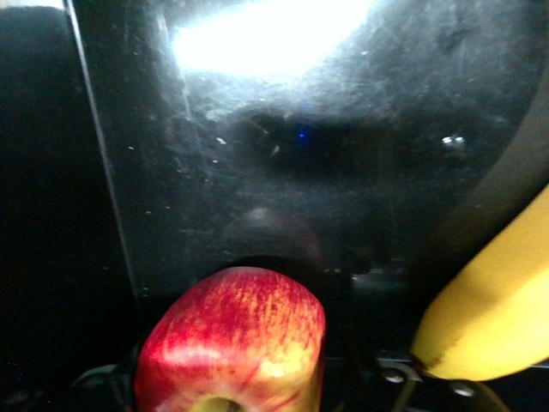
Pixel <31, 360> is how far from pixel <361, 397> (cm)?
About 11.5 cm.
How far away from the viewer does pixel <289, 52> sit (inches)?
About 4.9 in.
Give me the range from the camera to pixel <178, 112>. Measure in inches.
About 5.4 in.
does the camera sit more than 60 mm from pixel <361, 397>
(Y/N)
Y.
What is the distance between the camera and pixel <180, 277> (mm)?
About 165 mm.
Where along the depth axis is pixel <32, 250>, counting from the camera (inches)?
About 4.6 in.
